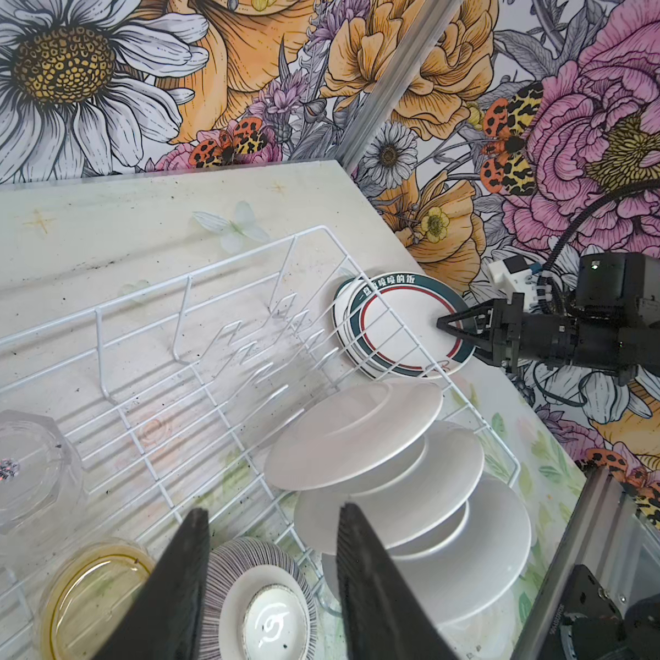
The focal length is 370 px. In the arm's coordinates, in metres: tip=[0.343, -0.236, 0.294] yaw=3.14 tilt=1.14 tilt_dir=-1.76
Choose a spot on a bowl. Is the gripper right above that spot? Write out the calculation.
Bowl: pixel (261, 615)
Where the gripper would land: (142, 590)
Gap right in the image ≈ 0.072 m
Gap up in the image ≈ -0.016 m
Image right, in the arm's axes = (cos(yaw), sin(yaw)) = (cos(3.14), sin(3.14)) = (-1.000, 0.002)
Image up, in the arm's axes = (-sin(yaw), cos(yaw)) = (-0.002, -1.000)
Move = gap right × image right + gap up × image up = 0.072 × (-1.000, 0.002) + (-0.016) × (-0.002, -1.000) = (-0.072, 0.016) m
Target = tip + move = (0.343, -0.236) + (-0.072, 0.016) = (0.271, -0.220) m
Length of the move = √((-0.072)² + 0.016²) = 0.074 m
Lined up (within 0.02 m)? 0.074 ≥ 0.02, so no
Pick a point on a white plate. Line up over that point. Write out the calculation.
White plate: pixel (367, 422)
Where the gripper would land: (142, 590)
Gap right in the image ≈ 0.144 m
Gap up in the image ≈ 0.102 m
Image right, in the arm's axes = (cos(yaw), sin(yaw)) = (cos(3.14), sin(3.14)) = (-1.000, 0.002)
Image up, in the arm's axes = (-sin(yaw), cos(yaw)) = (-0.002, -1.000)
Move = gap right × image right + gap up × image up = 0.144 × (-1.000, 0.002) + 0.102 × (-0.002, -1.000) = (-0.144, -0.102) m
Target = tip + move = (0.343, -0.236) + (-0.144, -0.102) = (0.199, -0.338) m
Length of the move = √((-0.144)² + (-0.102)²) = 0.176 m
Lined up before the move (within 0.02 m)? 0.176 ≥ 0.02, so no
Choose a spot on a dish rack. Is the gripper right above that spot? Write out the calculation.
Dish rack: pixel (173, 377)
Where the gripper would land: (142, 590)
Gap right in the image ≈ -0.003 m
Gap up in the image ≈ 0.180 m
Image right, in the arm's axes = (cos(yaw), sin(yaw)) = (cos(3.14), sin(3.14)) = (-1.000, 0.002)
Image up, in the arm's axes = (-sin(yaw), cos(yaw)) = (-0.002, -1.000)
Move = gap right × image right + gap up × image up = -0.003 × (-1.000, 0.002) + 0.180 × (-0.002, -1.000) = (0.003, -0.180) m
Target = tip + move = (0.343, -0.236) + (0.003, -0.180) = (0.346, -0.416) m
Length of the move = √(0.003² + (-0.180)²) = 0.180 m
Lined up (within 0.02 m)? 0.180 ≥ 0.02, so no
